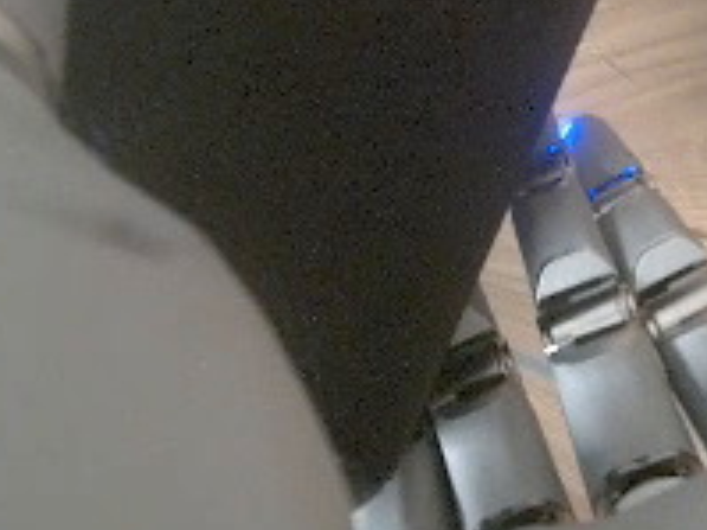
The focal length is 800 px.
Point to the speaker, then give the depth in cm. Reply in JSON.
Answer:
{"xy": [335, 8], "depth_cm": 9.2}

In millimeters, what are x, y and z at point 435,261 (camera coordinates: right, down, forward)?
(11, 0, 103)

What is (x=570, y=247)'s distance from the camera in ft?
0.389

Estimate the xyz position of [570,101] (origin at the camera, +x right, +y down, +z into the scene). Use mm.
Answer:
(98, -66, 346)

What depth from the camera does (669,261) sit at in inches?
4.37

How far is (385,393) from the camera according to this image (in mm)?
105

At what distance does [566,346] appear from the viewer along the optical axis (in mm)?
108

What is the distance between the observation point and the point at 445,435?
11.2cm

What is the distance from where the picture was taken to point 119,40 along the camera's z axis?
0.306 feet

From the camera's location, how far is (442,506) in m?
0.107

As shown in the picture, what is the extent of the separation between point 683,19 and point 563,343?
19.1cm

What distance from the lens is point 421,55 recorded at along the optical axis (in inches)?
3.70
